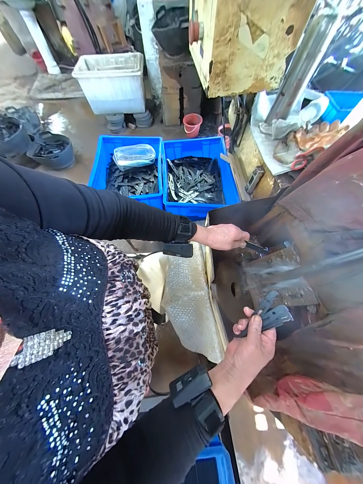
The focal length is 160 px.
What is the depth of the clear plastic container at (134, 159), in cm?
77.3
